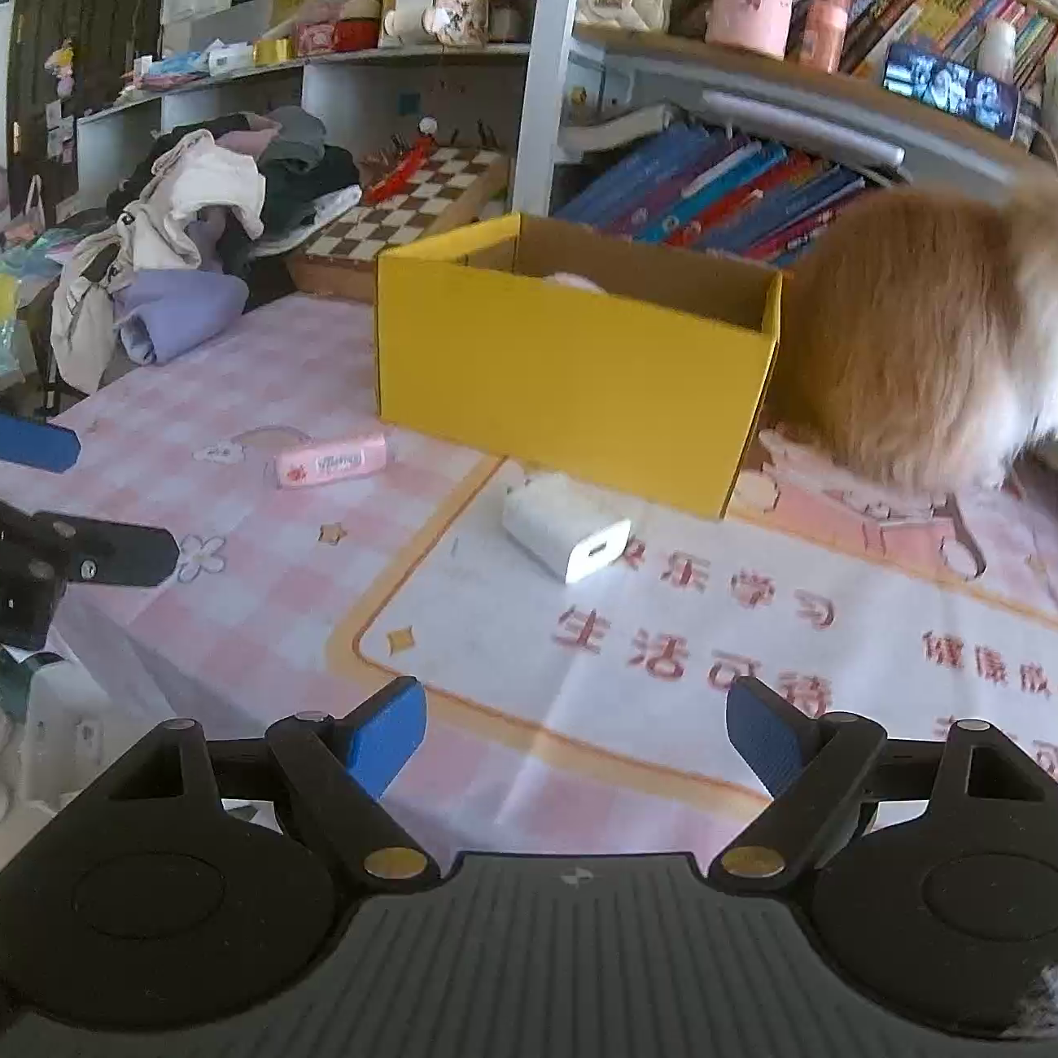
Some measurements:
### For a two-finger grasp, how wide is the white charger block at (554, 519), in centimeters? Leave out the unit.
4.2

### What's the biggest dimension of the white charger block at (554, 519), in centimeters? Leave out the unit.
6.3

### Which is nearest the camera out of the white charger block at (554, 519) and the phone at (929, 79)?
white charger block

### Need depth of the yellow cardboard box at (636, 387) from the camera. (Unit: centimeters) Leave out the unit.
32.0

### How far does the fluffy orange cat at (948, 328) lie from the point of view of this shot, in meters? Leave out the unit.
0.360

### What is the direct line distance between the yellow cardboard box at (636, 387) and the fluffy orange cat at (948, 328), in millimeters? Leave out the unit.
251

